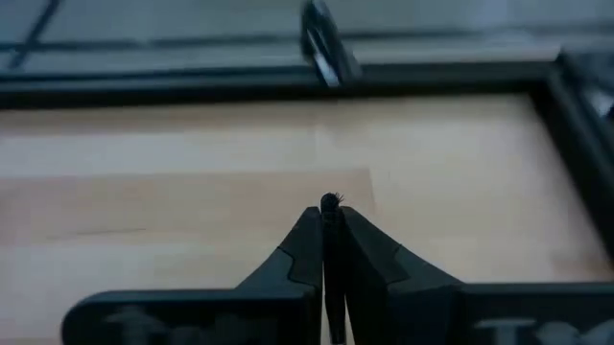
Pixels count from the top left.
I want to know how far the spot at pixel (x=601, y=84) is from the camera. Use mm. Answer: 187 millimeters
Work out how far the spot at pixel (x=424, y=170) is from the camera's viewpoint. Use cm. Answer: 18.3 centimeters
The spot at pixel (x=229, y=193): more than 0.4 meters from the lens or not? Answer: nope
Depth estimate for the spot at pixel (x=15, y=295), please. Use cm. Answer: 15.5 centimeters
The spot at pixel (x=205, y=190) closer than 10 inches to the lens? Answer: yep
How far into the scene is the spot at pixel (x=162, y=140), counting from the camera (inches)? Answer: 7.6 inches
